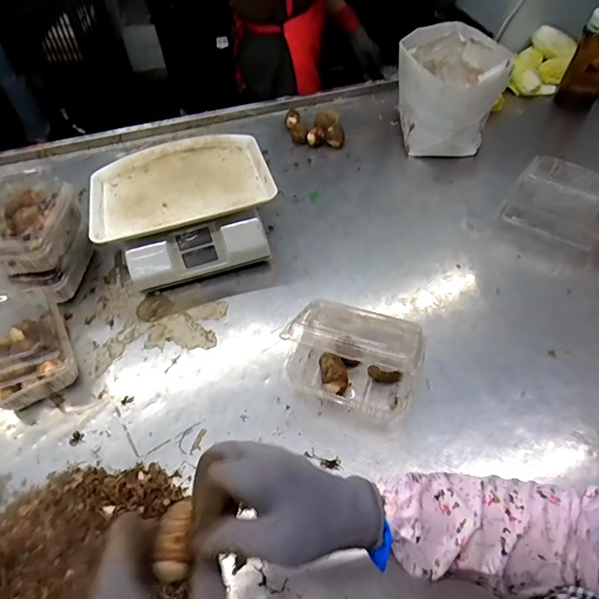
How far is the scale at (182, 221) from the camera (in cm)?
77.0
